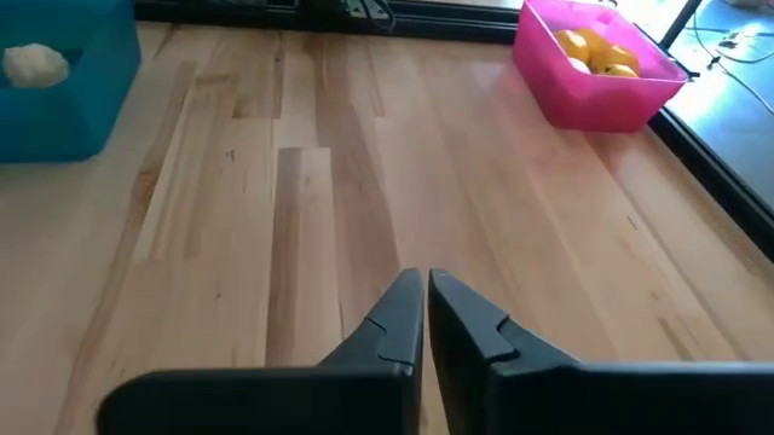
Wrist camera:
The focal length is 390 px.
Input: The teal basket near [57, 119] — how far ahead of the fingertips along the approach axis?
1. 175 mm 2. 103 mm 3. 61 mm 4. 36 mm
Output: 1
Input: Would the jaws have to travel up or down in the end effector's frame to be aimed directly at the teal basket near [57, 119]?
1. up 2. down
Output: 1
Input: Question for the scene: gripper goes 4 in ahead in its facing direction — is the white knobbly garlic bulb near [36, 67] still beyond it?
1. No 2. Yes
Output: 2
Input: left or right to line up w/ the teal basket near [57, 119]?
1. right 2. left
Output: 2
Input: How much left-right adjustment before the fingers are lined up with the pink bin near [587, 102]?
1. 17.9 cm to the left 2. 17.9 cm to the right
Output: 2
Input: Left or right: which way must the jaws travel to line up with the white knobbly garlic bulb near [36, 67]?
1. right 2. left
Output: 2
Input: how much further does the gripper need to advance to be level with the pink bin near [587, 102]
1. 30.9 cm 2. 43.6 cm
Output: 1
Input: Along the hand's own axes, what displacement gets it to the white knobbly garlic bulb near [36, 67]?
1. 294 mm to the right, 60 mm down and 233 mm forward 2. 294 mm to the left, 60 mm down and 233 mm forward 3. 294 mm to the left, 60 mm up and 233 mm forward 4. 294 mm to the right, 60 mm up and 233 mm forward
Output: 3
